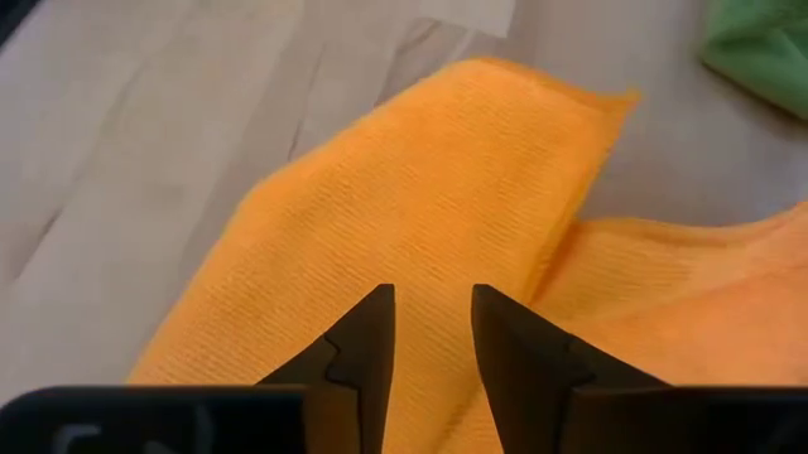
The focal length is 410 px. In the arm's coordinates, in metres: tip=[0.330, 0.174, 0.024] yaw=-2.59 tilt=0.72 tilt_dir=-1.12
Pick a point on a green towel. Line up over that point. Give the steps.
Green towel: at (755, 42)
Spot straight below the gripper: (424, 314)
Error right in the image ≈ 0.158 m
Error up in the image ≈ 0.129 m
Image right, in the arm's axes = (cos(yaw), sin(yaw)) = (cos(-2.59), sin(-2.59)) = (-0.852, -0.524)
Image up, in the arm's axes = (-sin(yaw), cos(yaw)) = (0.524, -0.852)
Move = error right · image right + error up · image up = 0.158 · (-0.852, -0.524) + 0.129 · (0.524, -0.852) = (-0.067, -0.193) m
Goal = tip + move = (0.330, 0.174) + (-0.067, -0.193) = (0.263, -0.019) m
Distance to move = √((-0.067)² + (-0.193)²) = 0.204 m
Already lined up (within 0.02 m)? 0.204 ≥ 0.02, so no
